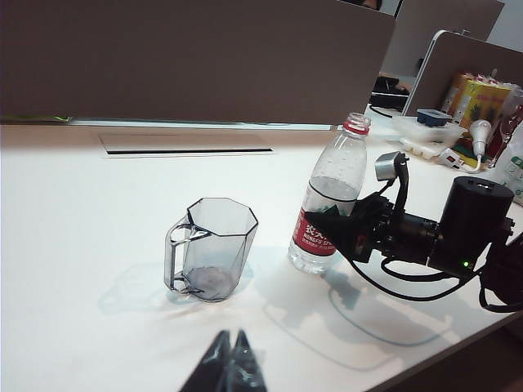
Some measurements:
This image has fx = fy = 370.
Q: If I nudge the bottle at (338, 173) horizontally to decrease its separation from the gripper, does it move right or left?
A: left
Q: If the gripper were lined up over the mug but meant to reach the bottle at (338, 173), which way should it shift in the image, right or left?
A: right
